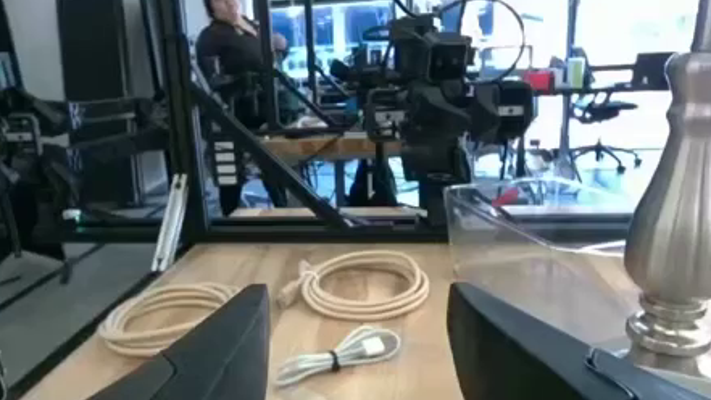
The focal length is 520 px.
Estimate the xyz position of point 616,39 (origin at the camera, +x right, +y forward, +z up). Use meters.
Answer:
(1.938, 4.065, 1.192)

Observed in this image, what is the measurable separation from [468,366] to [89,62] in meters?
2.761

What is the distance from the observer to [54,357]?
0.470 meters

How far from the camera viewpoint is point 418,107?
558 millimetres

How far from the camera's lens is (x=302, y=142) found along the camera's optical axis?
5.776ft

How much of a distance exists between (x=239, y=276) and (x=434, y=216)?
28.0cm

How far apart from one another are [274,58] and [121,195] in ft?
9.515

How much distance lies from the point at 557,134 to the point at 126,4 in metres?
3.359

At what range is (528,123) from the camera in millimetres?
594

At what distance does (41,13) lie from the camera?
274.8 centimetres

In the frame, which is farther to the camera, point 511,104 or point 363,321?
point 511,104

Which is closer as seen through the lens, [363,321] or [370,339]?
[370,339]

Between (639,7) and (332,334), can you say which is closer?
(332,334)

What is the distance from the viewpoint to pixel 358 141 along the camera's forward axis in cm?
174.6

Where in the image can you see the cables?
[365,281]

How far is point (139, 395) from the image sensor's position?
0.196ft

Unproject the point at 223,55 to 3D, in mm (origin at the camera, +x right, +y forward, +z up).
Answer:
(-525, 2062, 569)

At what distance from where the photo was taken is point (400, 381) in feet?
1.378
